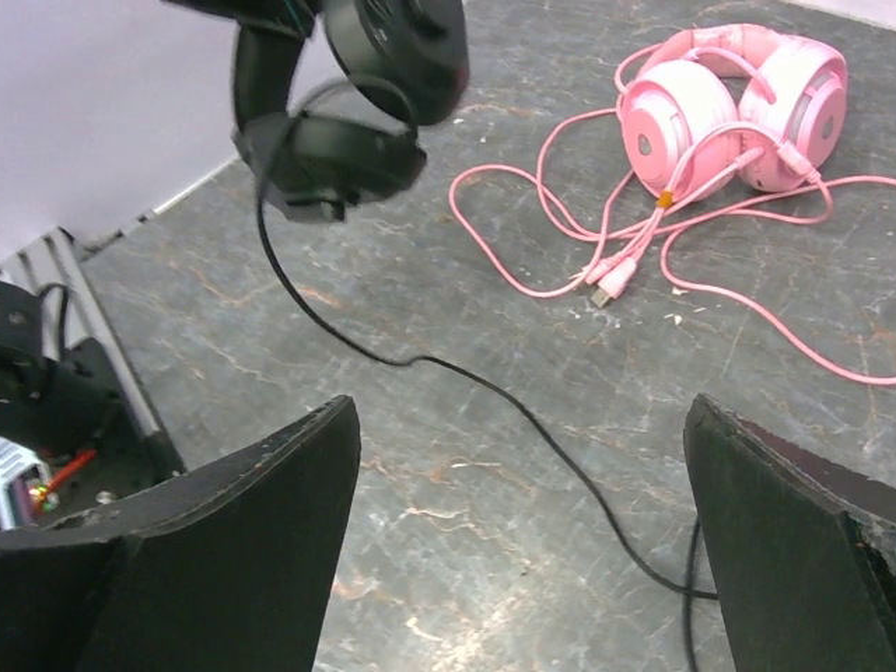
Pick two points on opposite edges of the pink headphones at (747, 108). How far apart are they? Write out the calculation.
True size ≈ 15.8 cm
Edges: (620, 121), (846, 99)
Size in pixels = √((846 − 620)² + (121 − 99)²) = 227 px
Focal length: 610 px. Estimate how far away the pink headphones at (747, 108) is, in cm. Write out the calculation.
Distance = focal length × true size / size in pixels = 610 × 15.8 / 227 = 42.5 cm
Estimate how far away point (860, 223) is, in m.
0.440
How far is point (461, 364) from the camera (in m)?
0.448
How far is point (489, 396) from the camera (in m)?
0.427
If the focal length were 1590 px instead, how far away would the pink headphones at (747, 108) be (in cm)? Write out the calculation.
Distance = focal length × true size / size in pixels = 1590 × 15.8 / 227 = 110.7 cm
